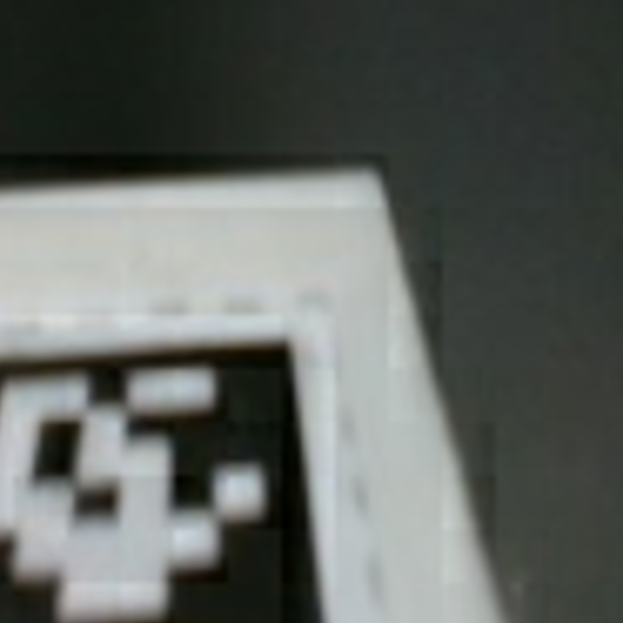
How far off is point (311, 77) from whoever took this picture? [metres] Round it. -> 0.13 metres
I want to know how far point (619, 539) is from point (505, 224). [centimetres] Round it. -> 3 centimetres
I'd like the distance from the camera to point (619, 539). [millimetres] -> 145 millimetres
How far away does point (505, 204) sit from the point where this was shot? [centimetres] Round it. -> 13 centimetres
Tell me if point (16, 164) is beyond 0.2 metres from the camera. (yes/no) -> No
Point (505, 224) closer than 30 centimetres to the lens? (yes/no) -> Yes
